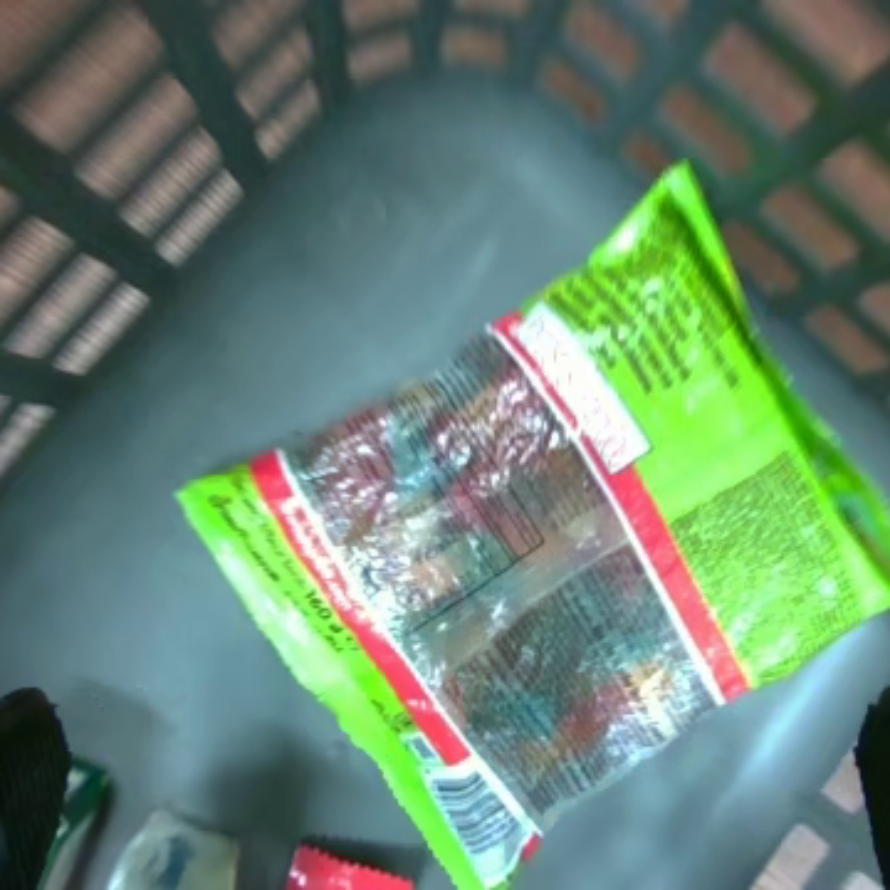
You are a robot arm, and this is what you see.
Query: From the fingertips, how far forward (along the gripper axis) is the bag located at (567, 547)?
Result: Approximately 121 millimeters.
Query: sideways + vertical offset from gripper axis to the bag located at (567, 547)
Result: Go 29 millimeters right and 53 millimeters down.
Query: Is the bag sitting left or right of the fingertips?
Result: Right, judging by the image.
